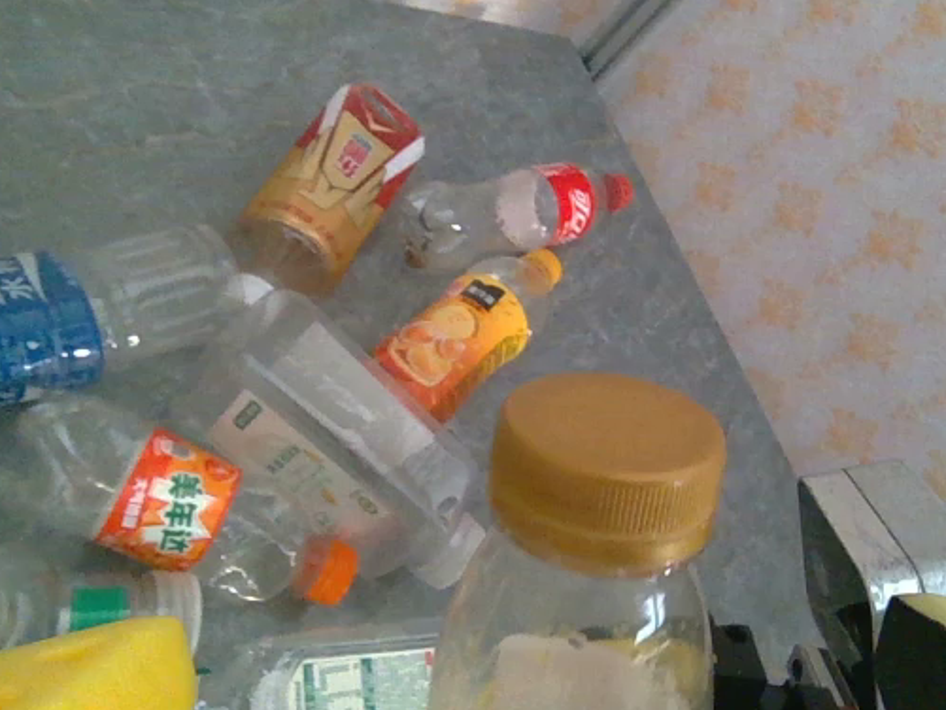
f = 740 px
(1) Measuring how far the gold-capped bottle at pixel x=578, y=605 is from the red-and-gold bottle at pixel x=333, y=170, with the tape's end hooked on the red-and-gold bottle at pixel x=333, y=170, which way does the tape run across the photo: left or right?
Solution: right
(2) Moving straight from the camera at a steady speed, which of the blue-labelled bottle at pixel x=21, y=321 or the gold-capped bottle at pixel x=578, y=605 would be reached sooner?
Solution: the gold-capped bottle
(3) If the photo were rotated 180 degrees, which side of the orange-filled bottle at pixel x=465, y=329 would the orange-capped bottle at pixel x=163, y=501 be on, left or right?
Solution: right
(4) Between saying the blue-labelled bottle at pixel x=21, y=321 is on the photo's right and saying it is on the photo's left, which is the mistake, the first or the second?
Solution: the first
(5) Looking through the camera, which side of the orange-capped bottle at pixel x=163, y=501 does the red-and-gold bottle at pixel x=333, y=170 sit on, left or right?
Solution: right
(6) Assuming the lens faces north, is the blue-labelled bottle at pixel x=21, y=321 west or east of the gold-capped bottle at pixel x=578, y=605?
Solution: west
